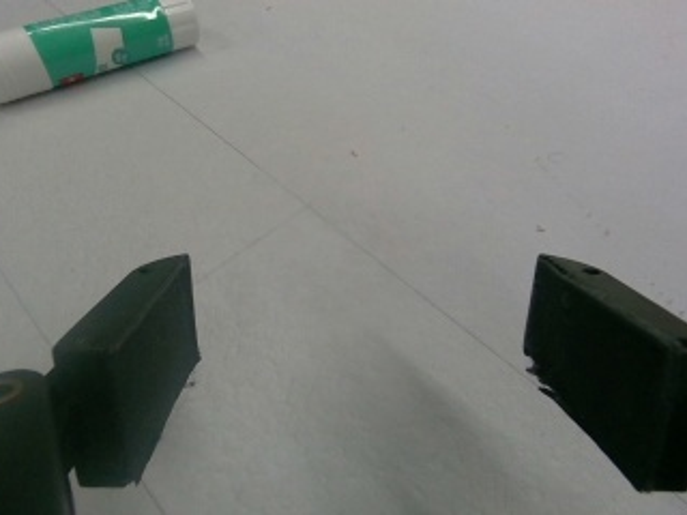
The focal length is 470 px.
<question>Which sits further from the lens, the spot at pixel (48, 256) or the spot at pixel (194, 415)?</question>
<answer>Comparing the spot at pixel (194, 415) with the spot at pixel (48, 256), the object at greater depth is the spot at pixel (48, 256).</answer>
<question>If I'm looking through this camera, how far away is the spot at pixel (140, 297)?</question>
<answer>Measured from the camera, the spot at pixel (140, 297) is 77 mm away.</answer>
<question>Give me the depth of the spot at pixel (610, 243).</question>
<answer>In this image, the depth of the spot at pixel (610, 243) is roughly 171 mm.</answer>
<question>100 mm: is the spot at pixel (50, 48) farther than that from the camera?</question>
<answer>Yes.</answer>
<question>Distance from camera to the spot at pixel (636, 400): does it exceed 100 mm?</question>
<answer>No.</answer>
<question>Does the gap between the lens and the spot at pixel (202, 226) exceed 70 mm?</question>
<answer>Yes.</answer>
<question>How far is it from the spot at pixel (140, 297) over to the spot at pixel (194, 415)?</question>
<answer>The spot at pixel (140, 297) and the spot at pixel (194, 415) sit about 57 mm from each other.</answer>
